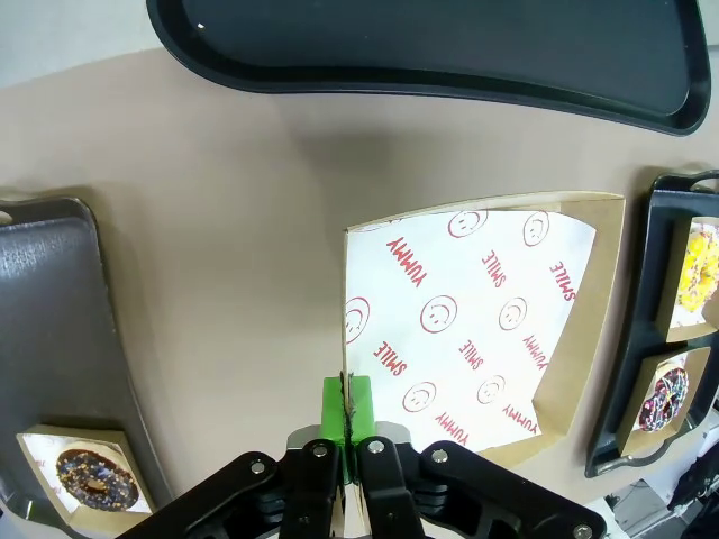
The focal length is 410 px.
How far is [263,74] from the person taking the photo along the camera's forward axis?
263 mm

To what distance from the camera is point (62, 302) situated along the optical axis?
0.283m

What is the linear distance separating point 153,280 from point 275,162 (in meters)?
0.135

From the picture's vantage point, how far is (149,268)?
0.293 meters

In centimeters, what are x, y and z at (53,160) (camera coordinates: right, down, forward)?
(-24.7, -9.2, 25.2)

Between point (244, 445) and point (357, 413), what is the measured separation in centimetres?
28.6

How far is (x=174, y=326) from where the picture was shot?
1.015 ft

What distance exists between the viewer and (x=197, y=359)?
32.1 centimetres

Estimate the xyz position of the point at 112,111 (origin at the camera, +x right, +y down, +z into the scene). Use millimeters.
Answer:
(-187, -124, 252)

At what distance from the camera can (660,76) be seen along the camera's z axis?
0.308 metres

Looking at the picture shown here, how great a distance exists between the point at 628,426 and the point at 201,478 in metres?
0.503

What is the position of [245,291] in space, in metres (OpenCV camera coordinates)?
(-0.089, 0.013, 0.310)

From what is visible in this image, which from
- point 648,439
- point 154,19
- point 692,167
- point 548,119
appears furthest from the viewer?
point 648,439

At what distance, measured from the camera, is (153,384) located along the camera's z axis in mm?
321

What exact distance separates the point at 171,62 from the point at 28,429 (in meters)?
0.397

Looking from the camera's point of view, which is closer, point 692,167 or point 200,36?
point 200,36

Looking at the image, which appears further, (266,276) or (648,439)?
(648,439)

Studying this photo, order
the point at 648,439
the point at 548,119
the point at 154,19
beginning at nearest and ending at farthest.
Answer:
the point at 154,19 < the point at 548,119 < the point at 648,439

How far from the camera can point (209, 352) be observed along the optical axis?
1.052 feet

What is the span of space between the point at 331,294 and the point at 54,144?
0.264 metres

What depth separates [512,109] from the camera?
0.985 ft

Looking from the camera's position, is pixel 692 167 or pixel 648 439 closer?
pixel 692 167

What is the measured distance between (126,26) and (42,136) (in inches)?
4.40
